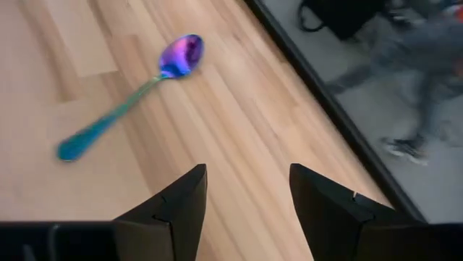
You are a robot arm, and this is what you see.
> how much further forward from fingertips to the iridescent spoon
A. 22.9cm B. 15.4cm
B.
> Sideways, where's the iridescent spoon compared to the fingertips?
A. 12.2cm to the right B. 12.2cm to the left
B.
